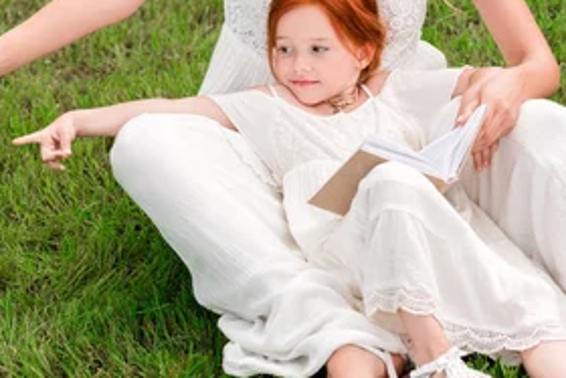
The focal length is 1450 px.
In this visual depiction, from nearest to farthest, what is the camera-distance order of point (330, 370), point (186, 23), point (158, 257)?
1. point (330, 370)
2. point (158, 257)
3. point (186, 23)

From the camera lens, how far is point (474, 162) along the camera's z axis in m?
3.96

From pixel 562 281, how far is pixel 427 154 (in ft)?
1.86

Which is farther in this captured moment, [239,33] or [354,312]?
[239,33]

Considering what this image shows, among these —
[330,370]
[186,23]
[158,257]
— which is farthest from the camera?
[186,23]

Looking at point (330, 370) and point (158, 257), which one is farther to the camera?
point (158, 257)

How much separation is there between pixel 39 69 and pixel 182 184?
201 centimetres

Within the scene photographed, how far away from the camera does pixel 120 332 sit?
3.98m

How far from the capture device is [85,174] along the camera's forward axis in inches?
187

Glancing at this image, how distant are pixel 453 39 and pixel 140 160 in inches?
81.4

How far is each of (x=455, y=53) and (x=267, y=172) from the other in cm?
160

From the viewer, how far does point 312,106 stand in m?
4.09

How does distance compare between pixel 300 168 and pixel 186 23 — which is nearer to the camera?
pixel 300 168

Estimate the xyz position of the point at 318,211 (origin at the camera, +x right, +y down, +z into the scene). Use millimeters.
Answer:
(94, 59, 3886)

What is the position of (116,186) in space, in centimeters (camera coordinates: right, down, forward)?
(-54, -1, 470)

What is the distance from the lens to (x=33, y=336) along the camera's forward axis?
3951 mm

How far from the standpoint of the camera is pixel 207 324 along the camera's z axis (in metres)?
3.99

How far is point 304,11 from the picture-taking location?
399 cm

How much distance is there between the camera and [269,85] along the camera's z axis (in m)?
4.23

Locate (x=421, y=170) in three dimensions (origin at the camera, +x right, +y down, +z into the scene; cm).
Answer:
(33, -4, 351)

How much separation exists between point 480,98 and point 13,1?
9.25ft

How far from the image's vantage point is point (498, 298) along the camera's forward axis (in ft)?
11.9

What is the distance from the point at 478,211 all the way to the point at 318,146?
18.5 inches
